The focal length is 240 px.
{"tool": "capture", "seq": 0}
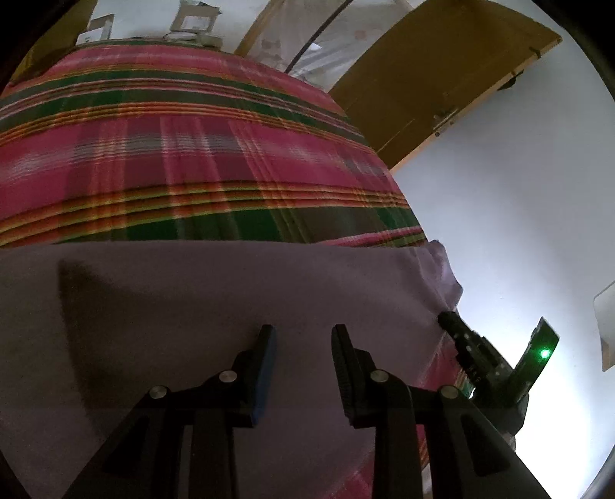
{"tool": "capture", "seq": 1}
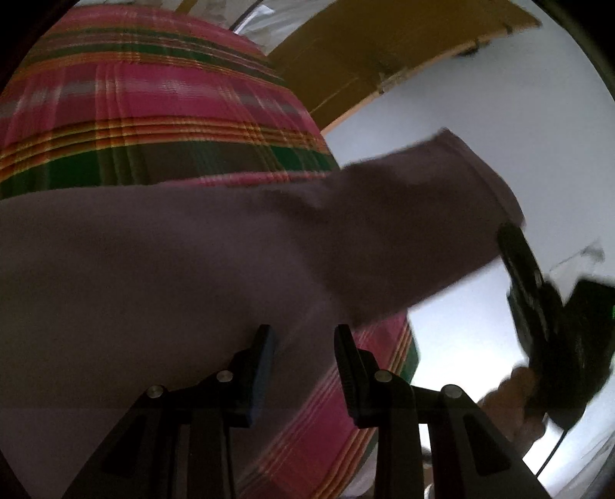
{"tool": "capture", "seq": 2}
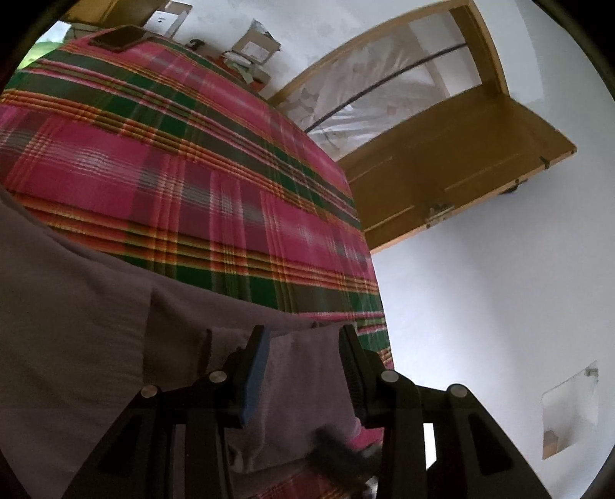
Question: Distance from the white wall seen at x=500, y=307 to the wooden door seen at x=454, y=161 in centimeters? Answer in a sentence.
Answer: A straight line from the wooden door seen at x=454, y=161 to the white wall seen at x=500, y=307 would be 85 centimeters long.

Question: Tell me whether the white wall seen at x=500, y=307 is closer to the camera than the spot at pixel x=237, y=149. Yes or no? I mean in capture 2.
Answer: no

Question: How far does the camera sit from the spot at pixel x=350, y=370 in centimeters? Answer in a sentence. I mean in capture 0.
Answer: The range from the camera to the spot at pixel x=350, y=370 is 9 centimeters.

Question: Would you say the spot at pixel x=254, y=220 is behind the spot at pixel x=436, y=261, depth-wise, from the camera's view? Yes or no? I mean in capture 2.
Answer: no

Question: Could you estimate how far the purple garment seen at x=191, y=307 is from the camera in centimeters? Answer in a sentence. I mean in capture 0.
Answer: The depth of the purple garment seen at x=191, y=307 is 10 centimeters.

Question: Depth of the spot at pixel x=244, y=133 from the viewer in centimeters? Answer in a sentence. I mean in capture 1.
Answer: The spot at pixel x=244, y=133 appears at a camera distance of 19 centimeters.

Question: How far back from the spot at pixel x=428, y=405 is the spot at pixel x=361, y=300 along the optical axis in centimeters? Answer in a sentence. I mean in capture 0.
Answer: The spot at pixel x=361, y=300 is more remote from the camera than the spot at pixel x=428, y=405 by 11 centimeters.

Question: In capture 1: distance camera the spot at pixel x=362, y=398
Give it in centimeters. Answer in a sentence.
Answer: Relative to the camera, the spot at pixel x=362, y=398 sits at a depth of 7 centimeters.

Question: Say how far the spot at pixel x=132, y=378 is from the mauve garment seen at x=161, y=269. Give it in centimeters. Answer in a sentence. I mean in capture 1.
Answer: The spot at pixel x=132, y=378 and the mauve garment seen at x=161, y=269 sit about 5 centimeters from each other.

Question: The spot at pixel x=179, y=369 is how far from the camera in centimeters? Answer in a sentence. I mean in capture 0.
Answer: The spot at pixel x=179, y=369 lies at roughly 9 centimeters from the camera.

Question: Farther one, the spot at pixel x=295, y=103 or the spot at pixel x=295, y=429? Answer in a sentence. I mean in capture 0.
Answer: Between the spot at pixel x=295, y=103 and the spot at pixel x=295, y=429, the object deeper in the scene is the spot at pixel x=295, y=103.

